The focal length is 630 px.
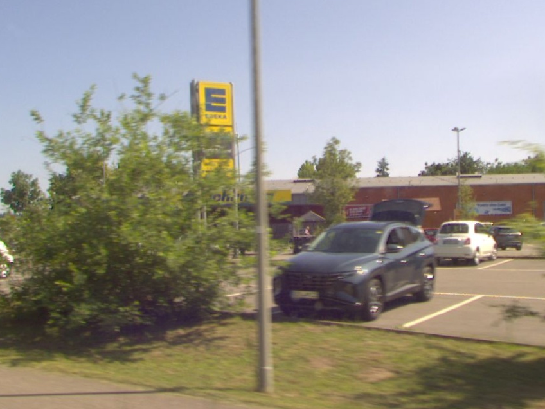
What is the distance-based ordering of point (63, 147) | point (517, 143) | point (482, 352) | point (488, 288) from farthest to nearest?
point (488, 288) > point (63, 147) > point (482, 352) > point (517, 143)

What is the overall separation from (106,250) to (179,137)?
2312mm

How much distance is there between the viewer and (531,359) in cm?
769

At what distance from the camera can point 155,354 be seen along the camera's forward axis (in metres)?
9.25

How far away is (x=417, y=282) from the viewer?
1239 cm

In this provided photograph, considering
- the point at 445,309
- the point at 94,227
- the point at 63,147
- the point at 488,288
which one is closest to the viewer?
the point at 63,147

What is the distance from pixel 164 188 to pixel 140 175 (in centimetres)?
153

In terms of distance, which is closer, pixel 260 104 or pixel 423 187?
pixel 260 104

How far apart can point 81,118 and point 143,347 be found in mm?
3745

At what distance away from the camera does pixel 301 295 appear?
10645mm

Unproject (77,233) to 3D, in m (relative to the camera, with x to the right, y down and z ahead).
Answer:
(-3.43, 0.49, 11.11)

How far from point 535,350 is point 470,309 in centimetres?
379

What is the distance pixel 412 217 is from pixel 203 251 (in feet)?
18.2

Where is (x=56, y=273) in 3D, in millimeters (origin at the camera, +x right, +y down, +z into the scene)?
(-4351, 1346, 12680)

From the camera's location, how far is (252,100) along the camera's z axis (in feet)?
22.6

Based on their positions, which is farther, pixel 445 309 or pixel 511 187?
pixel 511 187

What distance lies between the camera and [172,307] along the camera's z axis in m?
11.0

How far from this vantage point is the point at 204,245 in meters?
11.3

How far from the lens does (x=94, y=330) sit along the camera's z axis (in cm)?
1108

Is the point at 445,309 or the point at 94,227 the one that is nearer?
the point at 94,227

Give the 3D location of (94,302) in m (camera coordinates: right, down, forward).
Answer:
(-2.71, 1.44, 9.53)

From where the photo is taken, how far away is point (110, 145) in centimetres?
1021

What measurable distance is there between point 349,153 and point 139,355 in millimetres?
17002
